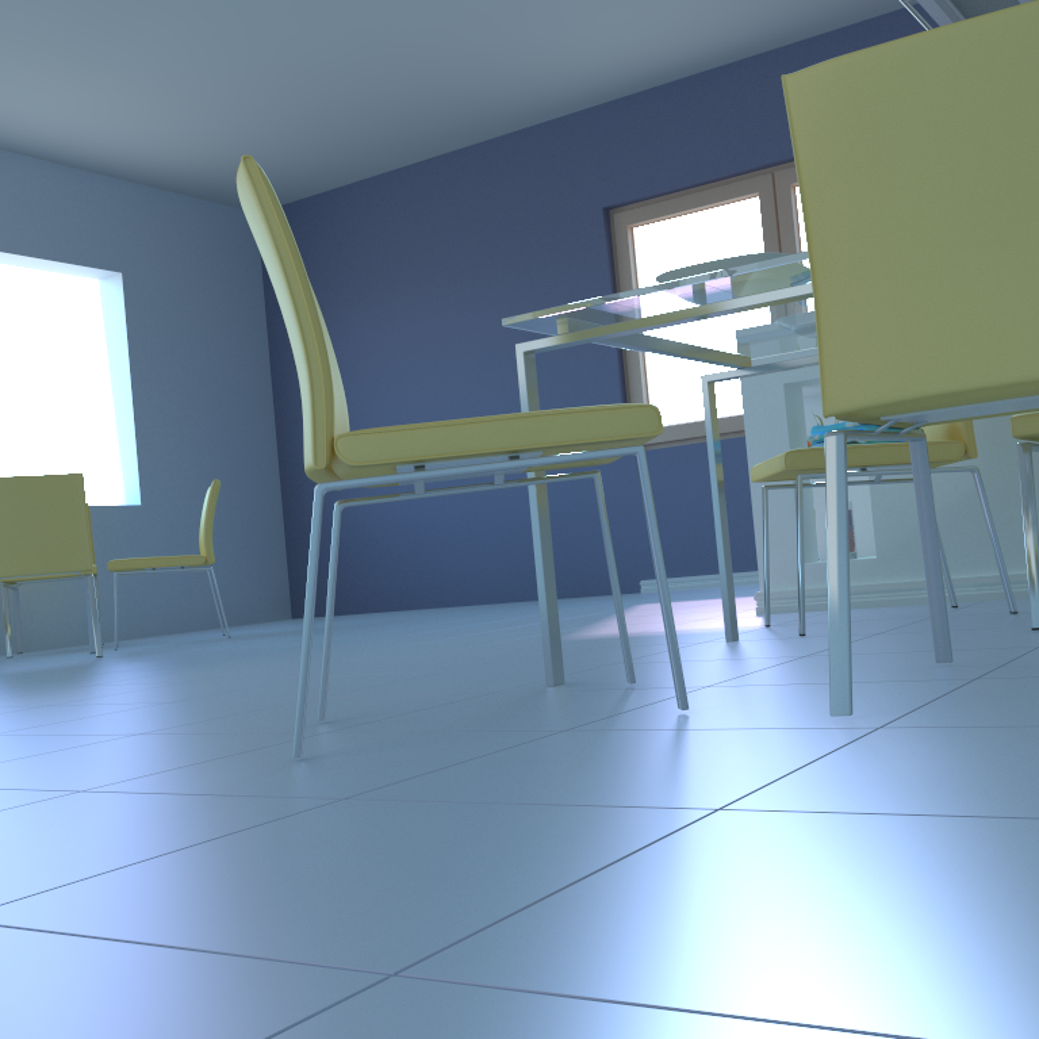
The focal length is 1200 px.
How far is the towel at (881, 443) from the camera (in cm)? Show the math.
Endpoints: (846, 444), (908, 444)
True span: about 13.8 cm
Span in pixels = 908 - 846 = 62 px
Depth = focal length * true span / span in pixels = 1200 * 13.8 / 62 = 267.1 cm
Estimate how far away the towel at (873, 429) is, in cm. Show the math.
Endpoints: (810, 429), (923, 429)
True span: about 24.7 cm
Span in pixels = 923 - 810 = 113 px
Depth = focal length * true span / span in pixels = 1200 * 24.7 / 113 = 262.3 cm
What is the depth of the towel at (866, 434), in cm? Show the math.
Endpoints: (810, 433), (923, 431)
True span: about 24.9 cm
Span in pixels = sqrt((923 - 810)^2 + (433 - 431)^2) = 113 px
Depth = focal length * true span / span in pixels = 1200 * 24.9 / 113 = 264.4 cm
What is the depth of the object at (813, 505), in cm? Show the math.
Endpoints: (815, 447), (814, 562)
True span: about 34.0 cm
Span in pixels = sqrt((815 - 814)^2 + (562 - 447)^2) = 115 px
Depth = focal length * true span / span in pixels = 1200 * 34.0 / 115 = 354.8 cm
